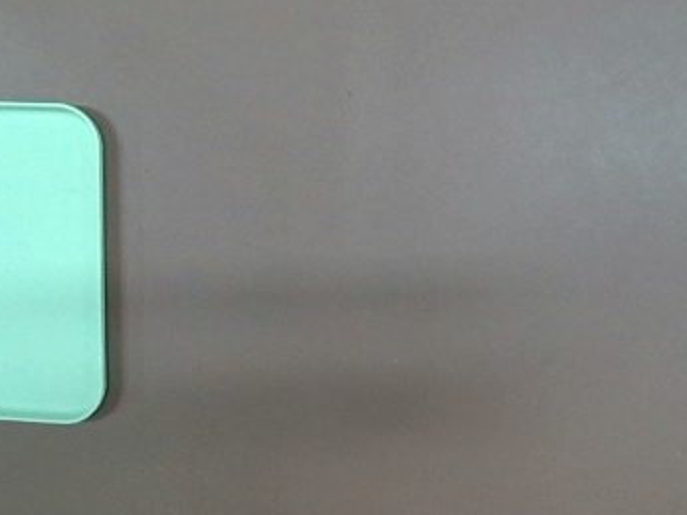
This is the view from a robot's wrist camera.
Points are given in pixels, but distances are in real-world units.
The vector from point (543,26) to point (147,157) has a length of 13.1 in.
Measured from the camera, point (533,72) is 22.8 in away.
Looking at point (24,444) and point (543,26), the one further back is point (24,444).
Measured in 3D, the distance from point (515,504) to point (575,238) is 8.8 in.
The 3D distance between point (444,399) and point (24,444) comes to 14.5 in.
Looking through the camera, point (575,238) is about 23.0 in away.
